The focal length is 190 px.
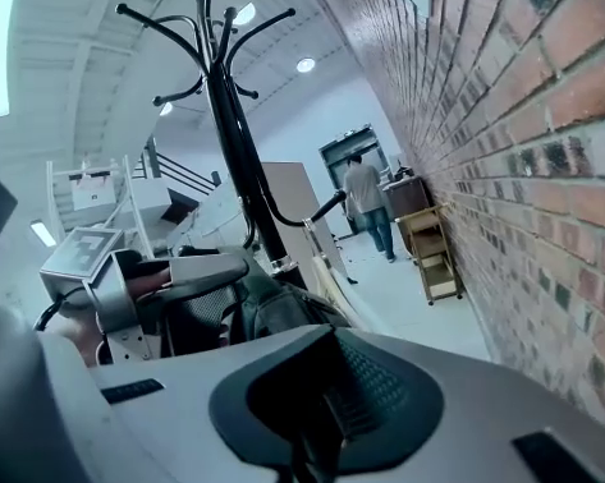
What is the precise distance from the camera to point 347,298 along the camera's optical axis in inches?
9.96

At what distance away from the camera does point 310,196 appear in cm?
244.0

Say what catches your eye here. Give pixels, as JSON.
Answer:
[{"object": "person", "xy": [366, 196]}]

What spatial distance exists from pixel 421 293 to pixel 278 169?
2.01m

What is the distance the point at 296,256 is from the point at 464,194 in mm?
1609

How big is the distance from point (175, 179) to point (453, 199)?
16.968 ft

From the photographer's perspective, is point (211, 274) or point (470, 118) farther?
point (470, 118)

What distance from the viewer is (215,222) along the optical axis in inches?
94.60

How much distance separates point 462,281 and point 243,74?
652.7cm

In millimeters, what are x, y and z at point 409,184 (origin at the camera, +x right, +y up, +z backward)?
(1151, 623, -1832)

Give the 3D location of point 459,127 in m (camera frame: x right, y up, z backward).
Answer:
(0.464, 0.353, -0.410)

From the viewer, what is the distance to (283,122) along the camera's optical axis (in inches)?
223.15

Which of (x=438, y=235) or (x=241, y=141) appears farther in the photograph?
(x=438, y=235)

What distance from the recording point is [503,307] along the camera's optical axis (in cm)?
45.8

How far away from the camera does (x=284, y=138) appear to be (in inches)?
228.90

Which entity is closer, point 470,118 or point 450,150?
point 470,118

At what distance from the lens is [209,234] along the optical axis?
2569mm

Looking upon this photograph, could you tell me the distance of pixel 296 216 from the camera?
2.17m
